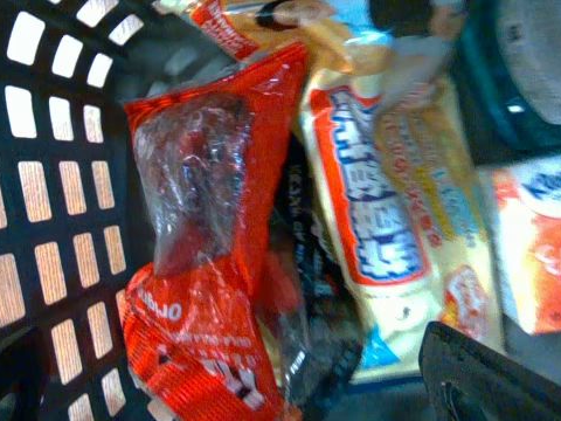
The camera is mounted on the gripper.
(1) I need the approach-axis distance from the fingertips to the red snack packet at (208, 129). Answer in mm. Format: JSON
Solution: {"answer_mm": 72}
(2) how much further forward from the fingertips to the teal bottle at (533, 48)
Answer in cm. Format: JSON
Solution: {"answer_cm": 5.9}
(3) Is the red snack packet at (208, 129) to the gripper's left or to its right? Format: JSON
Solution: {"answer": "left"}
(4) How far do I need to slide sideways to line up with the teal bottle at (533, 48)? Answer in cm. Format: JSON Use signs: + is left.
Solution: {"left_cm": -9.5}
